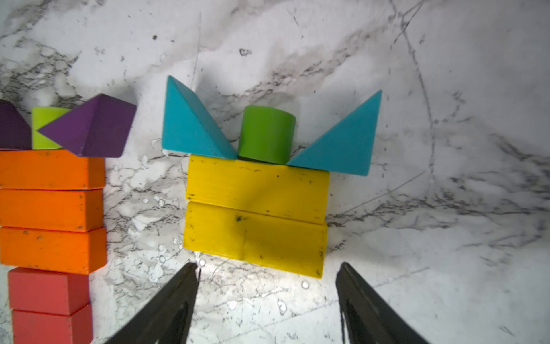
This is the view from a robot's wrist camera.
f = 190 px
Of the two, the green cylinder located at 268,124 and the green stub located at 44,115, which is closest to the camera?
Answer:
the green cylinder
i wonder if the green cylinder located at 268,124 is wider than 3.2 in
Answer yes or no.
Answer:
no
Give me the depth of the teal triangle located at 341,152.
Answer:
~3.8 in
